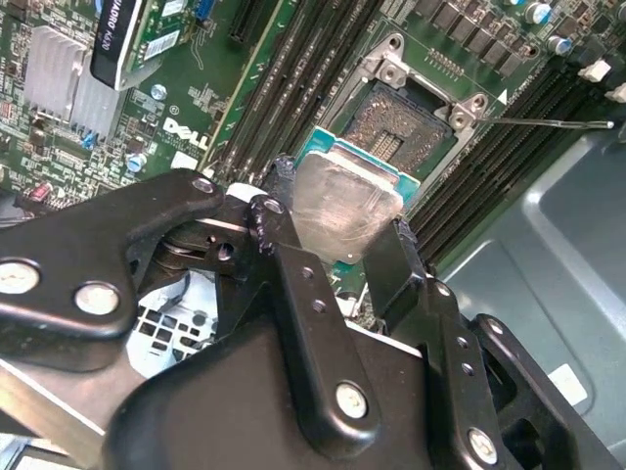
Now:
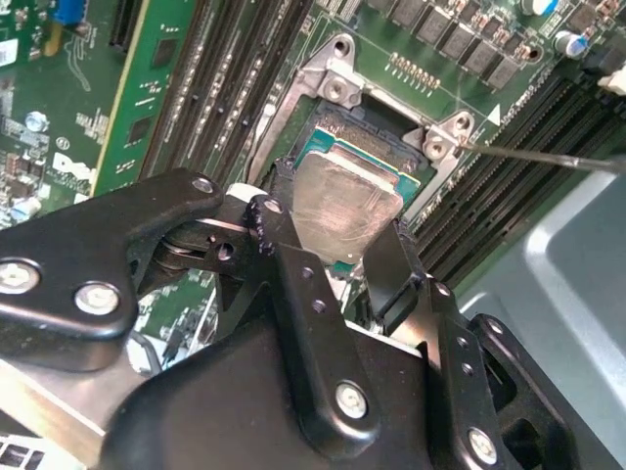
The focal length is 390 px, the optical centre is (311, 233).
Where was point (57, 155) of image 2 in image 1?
[167, 119]
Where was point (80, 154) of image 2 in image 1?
[186, 119]
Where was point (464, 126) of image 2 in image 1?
[479, 105]
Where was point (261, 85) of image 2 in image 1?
[335, 69]
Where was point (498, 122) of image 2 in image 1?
[505, 102]
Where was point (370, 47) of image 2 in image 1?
[415, 43]
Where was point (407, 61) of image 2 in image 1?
[441, 54]
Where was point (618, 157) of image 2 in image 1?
[594, 131]
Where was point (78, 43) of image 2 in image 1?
[201, 34]
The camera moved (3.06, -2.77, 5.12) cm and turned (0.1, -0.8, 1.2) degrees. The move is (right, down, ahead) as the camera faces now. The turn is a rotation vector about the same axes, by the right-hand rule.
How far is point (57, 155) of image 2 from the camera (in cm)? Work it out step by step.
Match in image 1: (167, 119)
Lens distortion: small
With the camera's turn undone = (167, 119) rotated by (-0.1, 0.8, -1.2) degrees = (171, 123)
Shift in x = 171 − 57 = 114 px
Pixels from centre = 171 − 311 = -140 px
Depth = (focal length × move right − pixels from centre × move ahead) / shift = (390 × 3.06 − (-140) × 5.12) / 114 = (1193.4 − (-716.8)) / 114 = 1910.2 / 114 = 16.8 cm
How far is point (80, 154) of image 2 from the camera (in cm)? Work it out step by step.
Match in image 1: (186, 119)
Lens distortion: small
With the camera's turn undone = (186, 119) rotated by (-0.1, 0.8, -1.2) degrees = (190, 123)
Shift in x = 190 − 80 = 110 px
Pixels from centre = 190 − 311 = -121 px
Depth = (focal length × move right − pixels from centre × move ahead) / shift = (390 × 3.06 − (-121) × 5.12) / 110 = (1193.4 − (-619.52)) / 110 = 1812.92 / 110 = 16.5 cm
